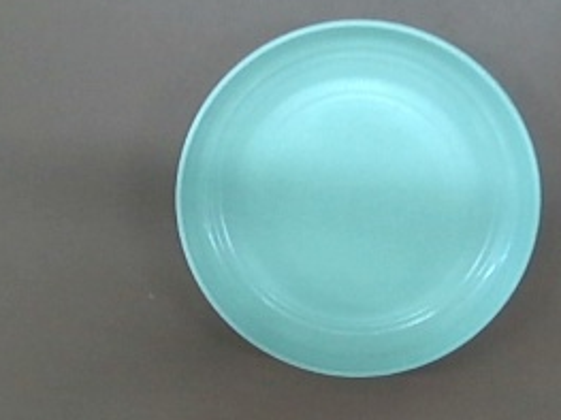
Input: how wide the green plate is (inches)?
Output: Around 7.7 in
